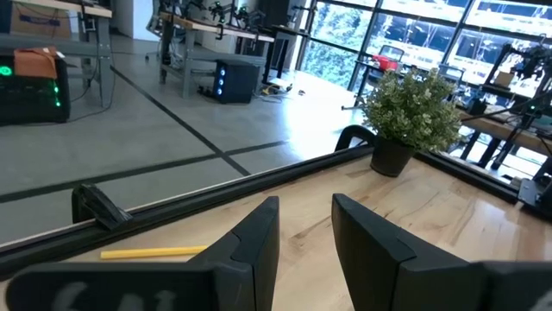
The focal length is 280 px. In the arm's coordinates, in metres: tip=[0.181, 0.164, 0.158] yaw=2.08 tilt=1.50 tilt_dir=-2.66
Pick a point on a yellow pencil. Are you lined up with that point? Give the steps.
Yellow pencil: pixel (127, 254)
Spot straight below the gripper: below the image
Offset right in the image ≈ -0.121 m
Offset up in the image ≈ 0.116 m
Image right, in the arm's axes = (cos(yaw), sin(yaw)) = (cos(2.08), sin(2.08)) = (-0.487, 0.873)
Image up, in the arm's axes = (-sin(yaw), cos(yaw)) = (-0.873, -0.487)
Move = offset right × image right + offset up × image up = -0.121 × (-0.487, 0.873) + 0.116 × (-0.873, -0.487) = (-0.042, -0.162) m
Goal = tip + move = (0.181, 0.164) + (-0.042, -0.162) = (0.139, 0.002) m
Length of the move = √((-0.042)² + (-0.162)²) = 0.167 m
Lined up (within 0.02 m)? 0.167 ≥ 0.02, so no
